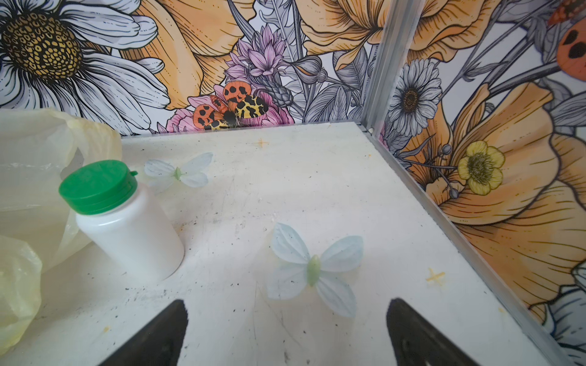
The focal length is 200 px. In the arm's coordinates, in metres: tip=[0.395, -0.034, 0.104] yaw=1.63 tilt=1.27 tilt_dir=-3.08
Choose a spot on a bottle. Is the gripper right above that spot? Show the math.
Bottle: at (121, 217)
Where the gripper would land: (284, 358)
Offset right in the image ≈ -0.117 m
Offset up in the image ≈ 0.062 m
Image right, in the arm's axes = (cos(yaw), sin(yaw)) = (cos(1.63), sin(1.63)) = (-0.059, 0.998)
Image up, in the arm's axes = (-sin(yaw), cos(yaw)) = (-0.998, -0.059)
Move = offset right × image right + offset up × image up = -0.117 × (-0.059, 0.998) + 0.062 × (-0.998, -0.059) = (-0.055, -0.120) m
Target = tip + move = (0.395, -0.034) + (-0.055, -0.120) = (0.340, -0.154) m
Distance to move = √((-0.055)² + (-0.120)²) = 0.132 m
Lined up (within 0.02 m)? 0.132 ≥ 0.02, so no
